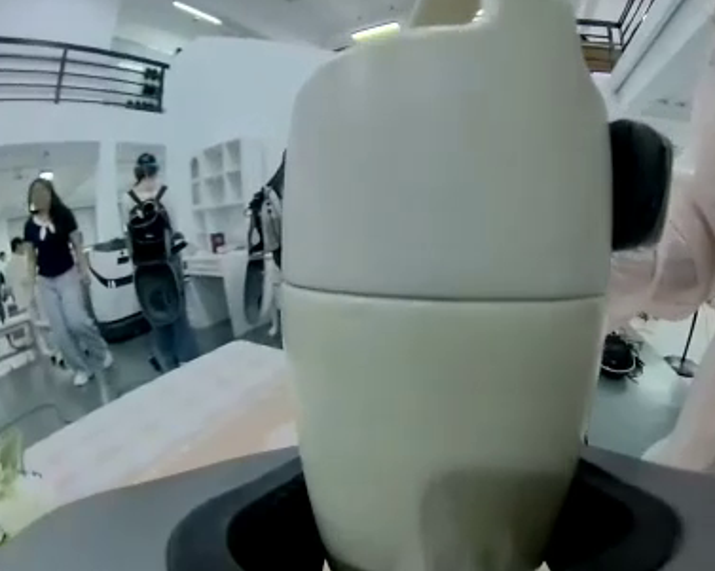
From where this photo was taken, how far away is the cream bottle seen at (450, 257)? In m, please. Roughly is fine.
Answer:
0.08 meters
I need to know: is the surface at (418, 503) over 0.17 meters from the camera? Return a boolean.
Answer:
false
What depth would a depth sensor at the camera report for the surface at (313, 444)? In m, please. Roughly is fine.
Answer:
0.10 meters
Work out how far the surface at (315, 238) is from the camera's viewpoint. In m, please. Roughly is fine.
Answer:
0.11 meters
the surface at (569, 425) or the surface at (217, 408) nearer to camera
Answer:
the surface at (569, 425)
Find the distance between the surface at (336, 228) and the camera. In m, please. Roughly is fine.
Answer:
0.11 meters
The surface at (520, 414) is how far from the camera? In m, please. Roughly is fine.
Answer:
0.08 meters
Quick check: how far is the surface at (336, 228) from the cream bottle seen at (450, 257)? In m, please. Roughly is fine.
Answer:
0.05 meters
